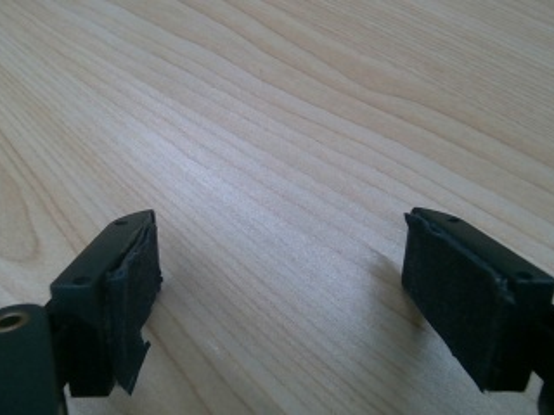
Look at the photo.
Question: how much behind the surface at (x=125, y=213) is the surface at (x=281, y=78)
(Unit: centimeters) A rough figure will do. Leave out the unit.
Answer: 3

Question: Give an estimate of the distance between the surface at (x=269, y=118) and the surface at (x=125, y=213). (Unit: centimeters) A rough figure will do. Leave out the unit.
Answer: 6

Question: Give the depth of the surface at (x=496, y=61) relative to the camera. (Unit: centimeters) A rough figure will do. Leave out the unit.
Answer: 16

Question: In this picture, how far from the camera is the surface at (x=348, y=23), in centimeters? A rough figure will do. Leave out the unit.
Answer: 17

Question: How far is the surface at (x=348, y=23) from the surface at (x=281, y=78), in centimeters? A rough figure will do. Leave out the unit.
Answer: 5

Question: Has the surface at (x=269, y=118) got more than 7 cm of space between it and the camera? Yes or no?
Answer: yes

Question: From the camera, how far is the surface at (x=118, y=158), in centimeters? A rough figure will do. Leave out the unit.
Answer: 13

